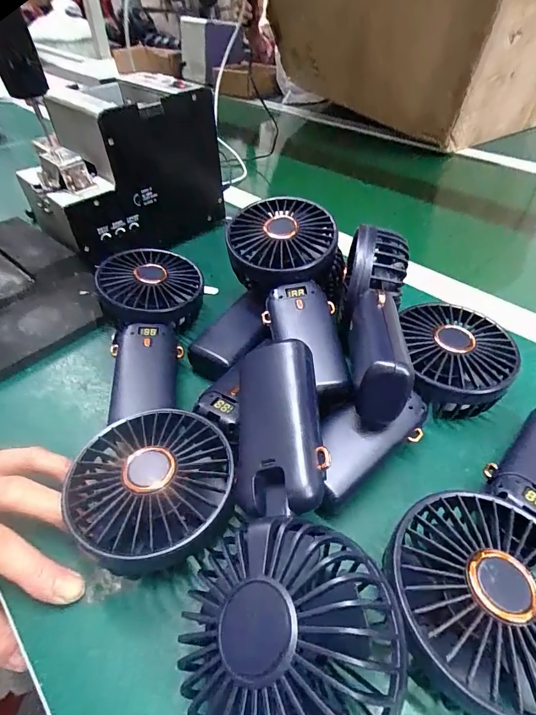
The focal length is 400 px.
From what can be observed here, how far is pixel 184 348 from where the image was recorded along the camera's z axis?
31.8 centimetres

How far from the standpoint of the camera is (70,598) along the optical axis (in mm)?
202

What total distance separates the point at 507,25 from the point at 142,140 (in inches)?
27.37

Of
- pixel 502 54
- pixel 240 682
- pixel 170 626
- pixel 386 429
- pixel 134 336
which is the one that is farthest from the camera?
pixel 502 54

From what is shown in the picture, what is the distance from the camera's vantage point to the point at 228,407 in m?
0.256

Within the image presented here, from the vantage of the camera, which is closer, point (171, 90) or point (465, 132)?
point (171, 90)

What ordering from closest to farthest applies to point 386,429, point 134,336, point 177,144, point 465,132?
1. point 386,429
2. point 134,336
3. point 177,144
4. point 465,132

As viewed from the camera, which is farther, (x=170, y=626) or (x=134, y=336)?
(x=134, y=336)

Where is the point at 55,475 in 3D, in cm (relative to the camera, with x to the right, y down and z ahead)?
(-12.8, 7.1, 24.0)

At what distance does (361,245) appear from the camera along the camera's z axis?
31.4cm

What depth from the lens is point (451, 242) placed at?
0.591m

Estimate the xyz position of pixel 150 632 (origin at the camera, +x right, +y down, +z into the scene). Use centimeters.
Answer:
(-5.8, 13.6, 19.7)

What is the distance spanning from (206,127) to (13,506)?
0.404m

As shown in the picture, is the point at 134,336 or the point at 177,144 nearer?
the point at 134,336

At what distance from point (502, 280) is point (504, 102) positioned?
1.769 feet

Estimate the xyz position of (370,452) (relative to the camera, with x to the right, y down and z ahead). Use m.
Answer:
(0.062, 0.058, 0.241)

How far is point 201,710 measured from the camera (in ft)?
0.469

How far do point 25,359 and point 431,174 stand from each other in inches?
34.74

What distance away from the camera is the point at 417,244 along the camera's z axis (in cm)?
62.0

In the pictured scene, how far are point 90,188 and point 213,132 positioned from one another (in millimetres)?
149

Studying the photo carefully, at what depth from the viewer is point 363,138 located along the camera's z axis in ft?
3.496

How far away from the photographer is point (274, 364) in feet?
0.787

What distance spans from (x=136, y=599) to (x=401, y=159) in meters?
0.986
